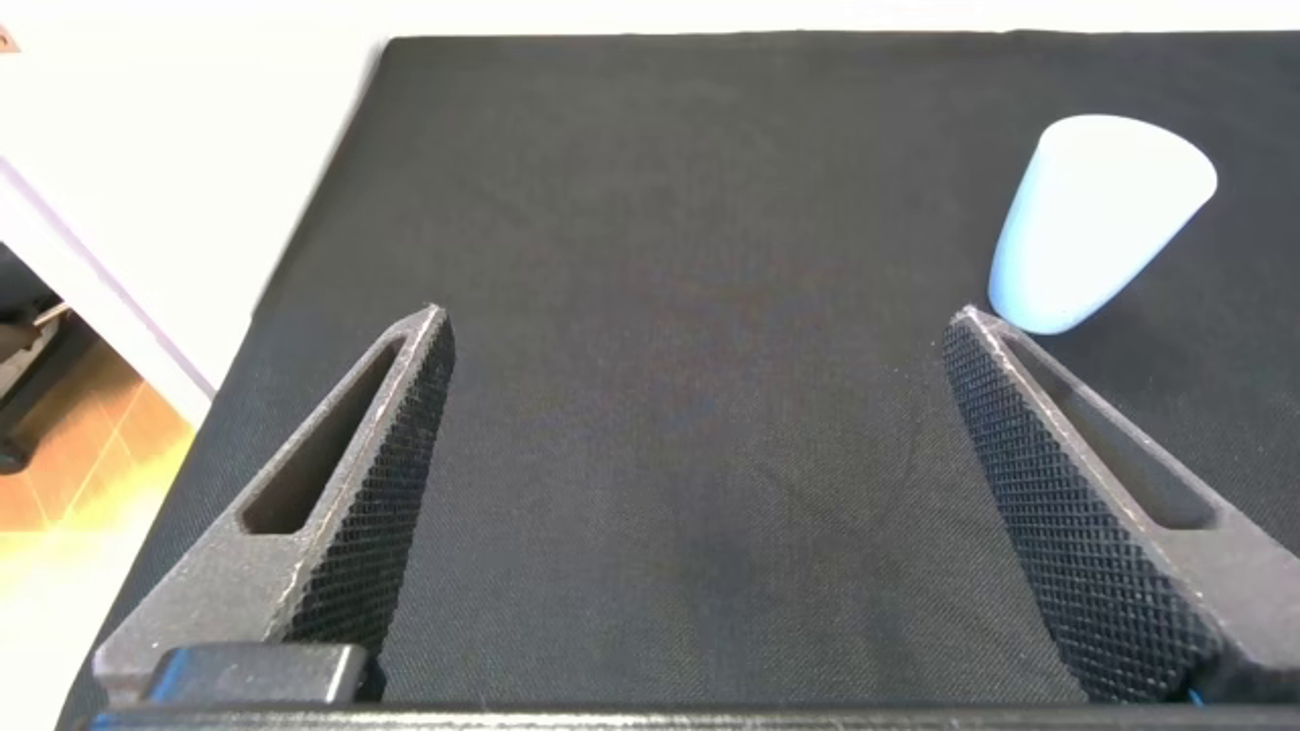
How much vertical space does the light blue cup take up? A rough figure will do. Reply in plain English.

I'd say 0.10 m.

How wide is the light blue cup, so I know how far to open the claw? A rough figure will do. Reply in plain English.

Approximately 0.08 m.

